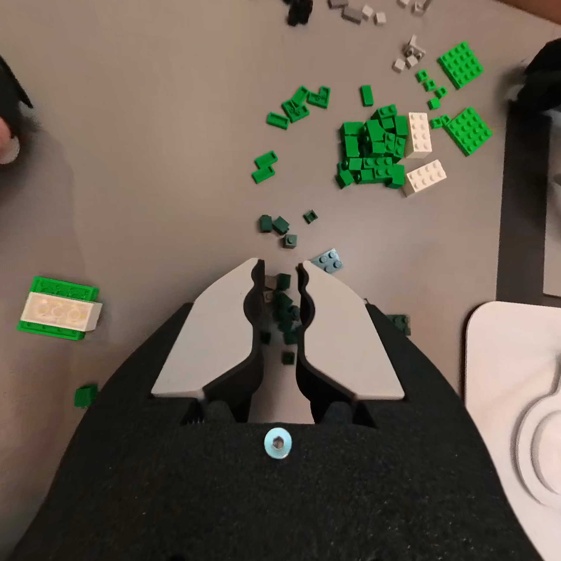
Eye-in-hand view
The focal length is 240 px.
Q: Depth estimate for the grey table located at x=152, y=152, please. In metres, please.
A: 0.161 metres
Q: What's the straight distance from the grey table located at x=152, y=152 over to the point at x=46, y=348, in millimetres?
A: 141 millimetres
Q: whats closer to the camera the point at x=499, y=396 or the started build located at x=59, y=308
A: the started build located at x=59, y=308
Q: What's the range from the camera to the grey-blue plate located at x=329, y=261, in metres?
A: 0.173 metres
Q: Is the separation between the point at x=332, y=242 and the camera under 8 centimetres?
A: no
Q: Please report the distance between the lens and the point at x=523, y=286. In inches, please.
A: 8.0 inches
